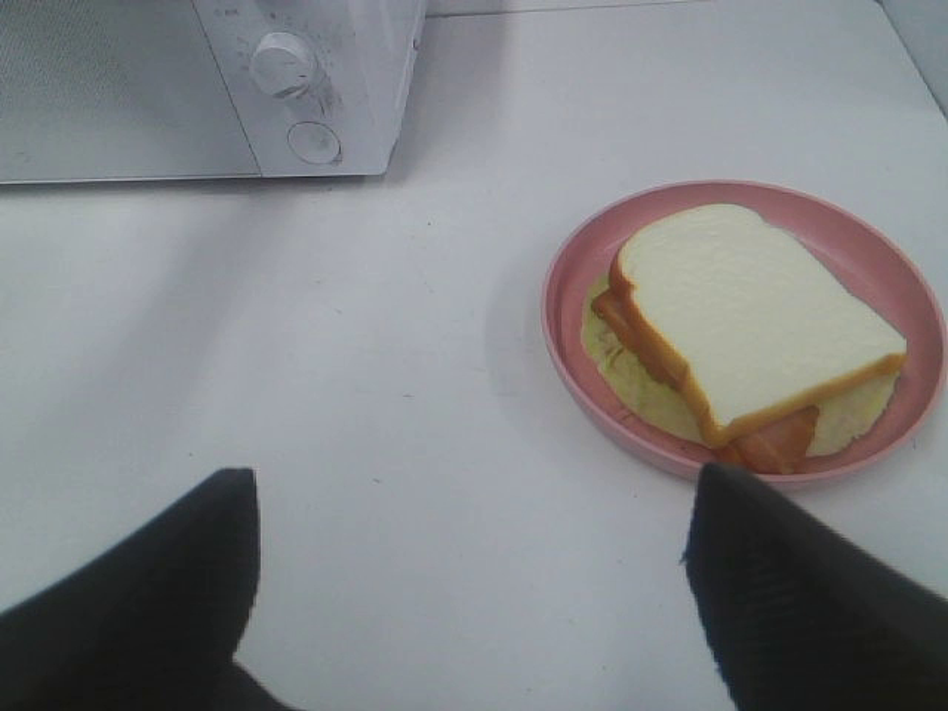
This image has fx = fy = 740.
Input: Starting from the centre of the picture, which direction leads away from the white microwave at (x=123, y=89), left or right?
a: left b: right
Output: b
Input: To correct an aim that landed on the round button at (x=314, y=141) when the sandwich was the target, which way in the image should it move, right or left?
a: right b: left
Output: a
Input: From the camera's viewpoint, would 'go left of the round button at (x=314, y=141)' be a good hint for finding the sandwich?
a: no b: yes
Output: a
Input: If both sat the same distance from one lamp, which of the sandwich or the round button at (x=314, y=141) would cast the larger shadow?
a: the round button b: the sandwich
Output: b
